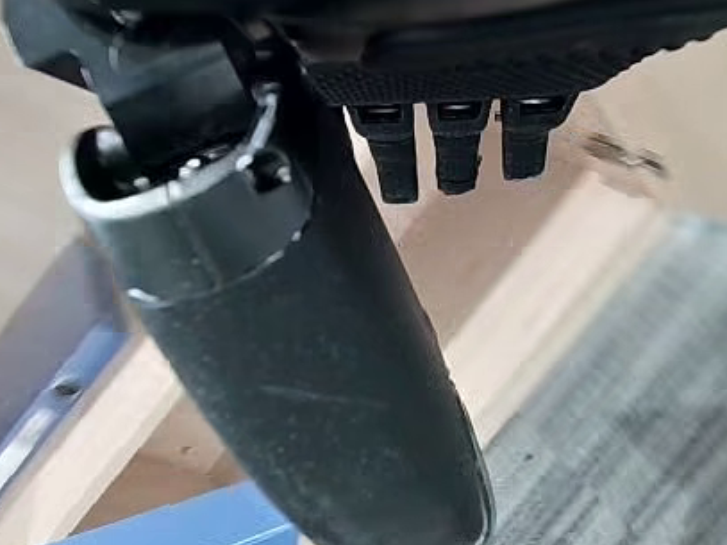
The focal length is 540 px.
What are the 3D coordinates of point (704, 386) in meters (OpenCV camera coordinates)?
(0.364, 0.122, 0.567)

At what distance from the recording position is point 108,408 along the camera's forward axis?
1.614 ft

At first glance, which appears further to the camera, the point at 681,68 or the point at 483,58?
the point at 681,68

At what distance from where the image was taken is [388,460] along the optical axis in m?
0.09

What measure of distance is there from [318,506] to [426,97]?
64 millimetres

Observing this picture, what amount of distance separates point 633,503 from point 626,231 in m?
0.30

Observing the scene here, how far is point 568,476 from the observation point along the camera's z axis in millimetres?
627

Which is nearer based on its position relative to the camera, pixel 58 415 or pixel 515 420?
pixel 58 415

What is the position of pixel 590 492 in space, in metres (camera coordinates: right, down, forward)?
(0.253, 0.243, 0.605)

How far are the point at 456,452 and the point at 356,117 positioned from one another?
2.75 inches

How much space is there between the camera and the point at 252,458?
8.1 centimetres

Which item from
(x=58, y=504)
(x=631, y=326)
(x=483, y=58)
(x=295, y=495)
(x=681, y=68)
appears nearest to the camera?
(x=483, y=58)

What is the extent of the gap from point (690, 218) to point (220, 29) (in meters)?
0.70

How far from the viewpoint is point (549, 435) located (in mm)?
658

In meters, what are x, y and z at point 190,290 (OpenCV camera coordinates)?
(-0.020, 0.002, 0.064)

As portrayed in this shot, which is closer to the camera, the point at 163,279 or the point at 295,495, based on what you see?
the point at 163,279

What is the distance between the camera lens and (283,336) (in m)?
0.07

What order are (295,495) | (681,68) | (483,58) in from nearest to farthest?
(483,58), (295,495), (681,68)

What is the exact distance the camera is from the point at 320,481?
85 mm

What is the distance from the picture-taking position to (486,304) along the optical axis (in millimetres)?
715

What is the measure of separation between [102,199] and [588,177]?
0.70m

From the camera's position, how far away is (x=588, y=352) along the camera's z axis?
66.4 cm

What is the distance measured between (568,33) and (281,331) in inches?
1.90
